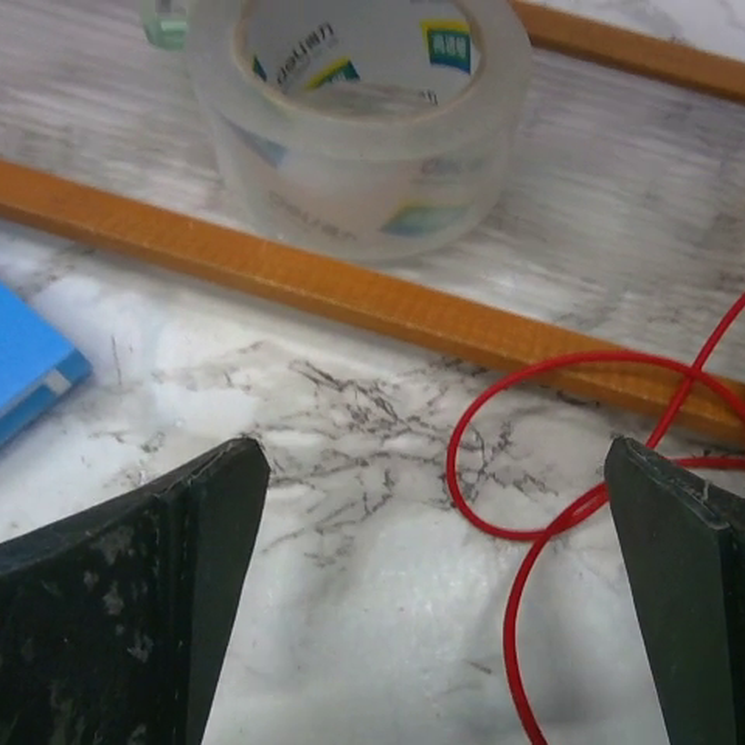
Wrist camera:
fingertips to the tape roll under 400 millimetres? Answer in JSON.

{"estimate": true}

